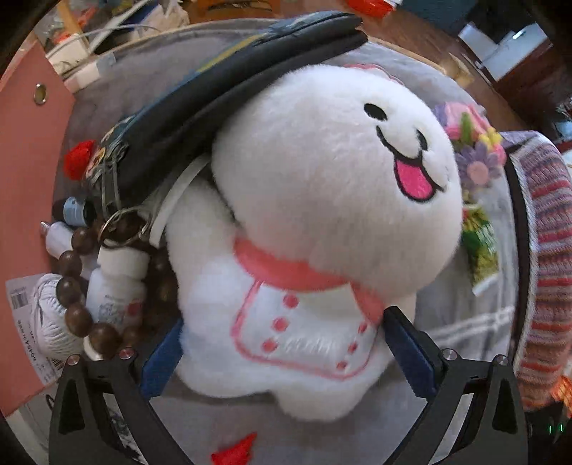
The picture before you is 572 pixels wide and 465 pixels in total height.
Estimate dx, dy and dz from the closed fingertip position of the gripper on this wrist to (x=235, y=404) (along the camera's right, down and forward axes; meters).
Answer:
(-0.041, 0.099, 0.012)

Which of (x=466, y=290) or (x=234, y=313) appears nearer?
(x=234, y=313)

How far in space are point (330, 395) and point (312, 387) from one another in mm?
13

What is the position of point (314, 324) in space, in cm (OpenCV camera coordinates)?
(1.3, 3.8, 9.5)

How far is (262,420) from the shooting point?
0.466ft

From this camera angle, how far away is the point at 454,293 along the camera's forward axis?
16.9 centimetres

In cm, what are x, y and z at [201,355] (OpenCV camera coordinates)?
(-4.3, 5.7, 9.5)

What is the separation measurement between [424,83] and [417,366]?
332mm

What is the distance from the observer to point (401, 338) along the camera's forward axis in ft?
0.287

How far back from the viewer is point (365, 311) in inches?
3.98

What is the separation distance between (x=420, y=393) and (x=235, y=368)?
0.281ft

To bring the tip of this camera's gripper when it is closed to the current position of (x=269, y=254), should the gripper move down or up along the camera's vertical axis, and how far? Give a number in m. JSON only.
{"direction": "up", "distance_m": 0.029}

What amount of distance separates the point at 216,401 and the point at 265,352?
105 millimetres

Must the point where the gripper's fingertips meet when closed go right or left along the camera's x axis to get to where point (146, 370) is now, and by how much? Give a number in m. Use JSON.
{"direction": "left", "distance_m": 0.051}

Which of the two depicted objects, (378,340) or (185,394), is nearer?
(378,340)

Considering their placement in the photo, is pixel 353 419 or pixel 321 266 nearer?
pixel 321 266

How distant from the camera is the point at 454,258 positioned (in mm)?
173

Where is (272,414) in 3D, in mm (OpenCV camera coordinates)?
(-11, 145, 144)

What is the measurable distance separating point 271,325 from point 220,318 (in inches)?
0.92

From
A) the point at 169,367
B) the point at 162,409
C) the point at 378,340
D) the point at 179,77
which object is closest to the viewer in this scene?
the point at 169,367

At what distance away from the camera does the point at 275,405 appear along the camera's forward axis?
0.145 metres

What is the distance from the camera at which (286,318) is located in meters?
0.094

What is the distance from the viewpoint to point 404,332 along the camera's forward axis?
0.280ft

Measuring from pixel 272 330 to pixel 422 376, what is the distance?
0.069 metres

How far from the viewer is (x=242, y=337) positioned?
0.092 metres

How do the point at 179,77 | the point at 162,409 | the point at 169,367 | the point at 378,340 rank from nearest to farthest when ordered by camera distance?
the point at 169,367 < the point at 378,340 < the point at 162,409 < the point at 179,77

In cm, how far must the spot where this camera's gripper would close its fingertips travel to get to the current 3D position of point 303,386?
5.3
